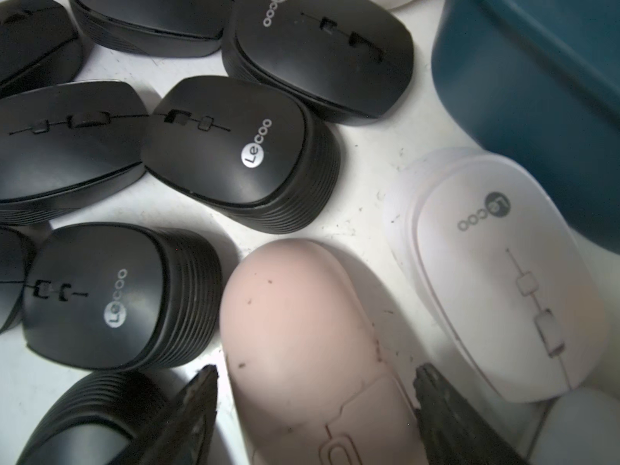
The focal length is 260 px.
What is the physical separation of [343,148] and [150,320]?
0.111m

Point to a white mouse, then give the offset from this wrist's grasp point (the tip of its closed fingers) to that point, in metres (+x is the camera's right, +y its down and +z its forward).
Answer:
[503,274], offset (0.065, -0.036, -0.006)

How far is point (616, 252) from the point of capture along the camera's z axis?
10.3 cm

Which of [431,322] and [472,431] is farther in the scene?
[431,322]

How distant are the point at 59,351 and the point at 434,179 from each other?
0.543 feet

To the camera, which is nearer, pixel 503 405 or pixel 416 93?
pixel 503 405

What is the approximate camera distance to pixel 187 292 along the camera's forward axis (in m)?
0.106

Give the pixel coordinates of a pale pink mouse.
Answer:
(309,342)

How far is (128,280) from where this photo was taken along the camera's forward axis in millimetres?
104

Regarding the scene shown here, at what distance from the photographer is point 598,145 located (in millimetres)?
73

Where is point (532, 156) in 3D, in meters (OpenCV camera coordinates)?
(0.085, -0.027, 0.096)

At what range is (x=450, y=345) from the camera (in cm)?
11.3

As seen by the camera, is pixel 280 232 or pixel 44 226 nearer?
pixel 280 232

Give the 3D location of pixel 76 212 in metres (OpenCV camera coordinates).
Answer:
(-0.128, -0.010, 0.146)

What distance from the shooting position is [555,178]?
0.095m

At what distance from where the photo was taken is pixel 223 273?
0.428 feet

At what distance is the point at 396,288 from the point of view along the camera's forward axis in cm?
11.9

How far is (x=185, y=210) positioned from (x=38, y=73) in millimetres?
109

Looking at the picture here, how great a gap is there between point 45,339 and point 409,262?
0.156 m
